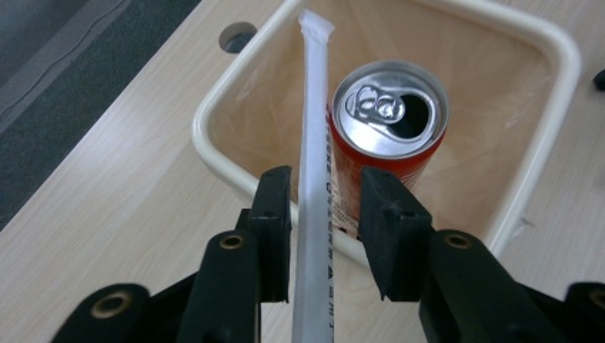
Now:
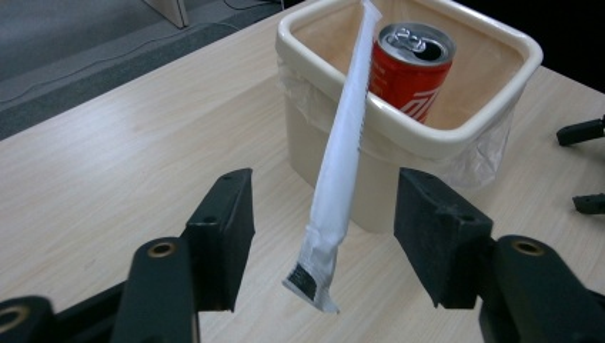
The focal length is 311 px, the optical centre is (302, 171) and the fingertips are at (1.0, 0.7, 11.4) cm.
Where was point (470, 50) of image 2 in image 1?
[467, 46]
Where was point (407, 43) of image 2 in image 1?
[376, 113]
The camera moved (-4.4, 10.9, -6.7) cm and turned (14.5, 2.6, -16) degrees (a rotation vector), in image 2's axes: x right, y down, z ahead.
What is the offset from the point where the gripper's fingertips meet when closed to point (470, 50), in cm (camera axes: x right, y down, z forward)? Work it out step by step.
In image 1: (467, 46)
Lens distortion: small
With the camera's turn undone = (467, 46) rotated by (-14.5, -2.6, 16) degrees = (458, 175)
Shift in y = 175 - 50 = 125 px
Pixels from centre = 175 - 171 = 4 px
Depth = (focal length × move down - pixels from centre × move ahead) / shift = (311 × 10.9 - 4 × (-6.7)) / 125 = (3389.9 - (-26.8)) / 125 = 3416.7 / 125 = 27.3 cm
Right of the camera ≈ 14.8 cm
Down from the camera ≈ -10.8 cm
Offset = (right, down, depth) - fingertips = (14.8, -10.8, 27.3) - (1.0, 0.7, 11.4) = (13.8, -11.5, 15.9) cm
Between the fingers? no
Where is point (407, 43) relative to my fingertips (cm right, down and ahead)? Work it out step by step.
In image 1: (376, 113)
Lens distortion: small
With the camera's turn undone = (376, 113) rotated by (-14.5, -2.6, 16) degrees = (363, 212)
Shift in y = 212 - 43 = 169 px
Pixels from centre = 212 - 171 = 41 px
Depth = (focal length × move down - pixels from centre × move ahead) / shift = (311 × 10.9 - 41 × (-6.7)) / 169 = (3389.9 - (-274.7)) / 169 = 3664.6 / 169 = 21.7 cm
Right of the camera = (x - centre x) × depth / focal length = (407 - 302) × 21.7 / 311 = 7.3 cm
Down from the camera = (y - centre y) × depth / focal length = (43 - 171) × 21.7 / 311 = -8.9 cm
Offset = (right, down, depth) - fingertips = (7.3, -8.9, 21.7) - (1.0, 0.7, 11.4) = (6.3, -9.6, 10.3) cm
Between the fingers? no
